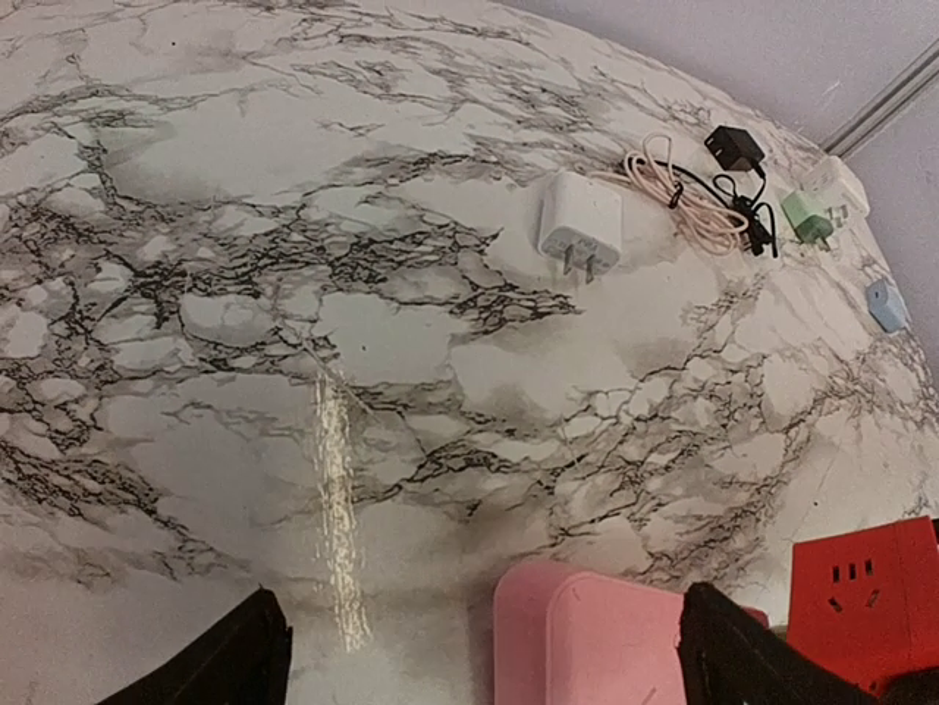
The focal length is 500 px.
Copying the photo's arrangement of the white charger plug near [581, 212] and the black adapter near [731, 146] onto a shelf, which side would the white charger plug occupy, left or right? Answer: Left
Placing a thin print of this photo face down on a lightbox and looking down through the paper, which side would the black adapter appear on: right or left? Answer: Left
